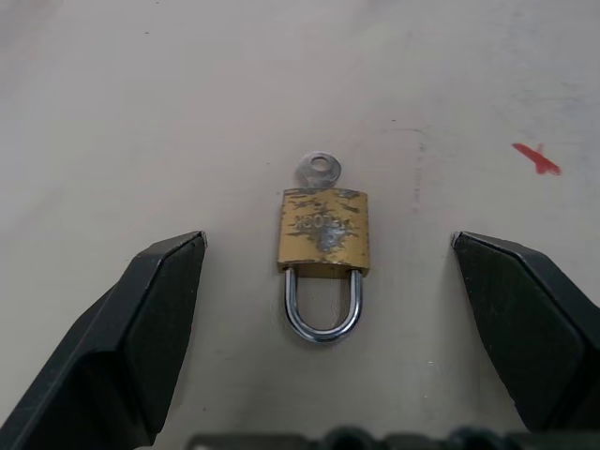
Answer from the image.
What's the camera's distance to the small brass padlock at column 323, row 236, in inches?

3.5 inches, roughly.

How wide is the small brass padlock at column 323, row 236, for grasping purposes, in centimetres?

roughly 2.1 centimetres

